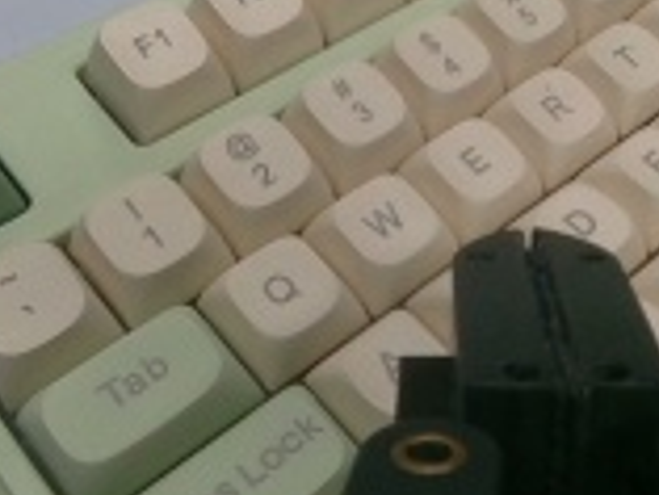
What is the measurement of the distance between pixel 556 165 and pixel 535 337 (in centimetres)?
7.6

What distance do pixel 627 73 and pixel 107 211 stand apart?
0.292 feet

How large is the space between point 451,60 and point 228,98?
0.037 metres

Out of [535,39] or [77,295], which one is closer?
[77,295]

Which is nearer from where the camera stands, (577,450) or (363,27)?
(577,450)

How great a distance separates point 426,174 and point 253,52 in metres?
0.035

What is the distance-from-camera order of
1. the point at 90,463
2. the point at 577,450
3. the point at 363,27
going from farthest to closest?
the point at 363,27 > the point at 90,463 > the point at 577,450

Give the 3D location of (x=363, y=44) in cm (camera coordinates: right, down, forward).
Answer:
(0.6, -3.5, 15.9)

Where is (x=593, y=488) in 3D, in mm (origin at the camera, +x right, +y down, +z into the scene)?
(21, 19, 70)

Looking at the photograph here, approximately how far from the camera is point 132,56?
0.145 metres

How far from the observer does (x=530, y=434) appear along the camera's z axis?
0.071m

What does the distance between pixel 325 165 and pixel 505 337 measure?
73 millimetres

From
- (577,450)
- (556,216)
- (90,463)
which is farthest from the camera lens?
(556,216)

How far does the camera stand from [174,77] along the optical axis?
0.145 meters

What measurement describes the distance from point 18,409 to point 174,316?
0.075 ft

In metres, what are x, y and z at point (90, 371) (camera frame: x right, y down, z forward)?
(-0.030, 0.016, 0.121)

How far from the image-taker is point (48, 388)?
120 millimetres

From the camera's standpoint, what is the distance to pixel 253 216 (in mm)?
134

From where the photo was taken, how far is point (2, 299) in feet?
0.406

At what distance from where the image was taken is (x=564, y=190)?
0.461 feet

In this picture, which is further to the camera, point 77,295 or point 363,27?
point 363,27

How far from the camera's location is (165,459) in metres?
0.119

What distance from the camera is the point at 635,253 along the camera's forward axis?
0.448 ft
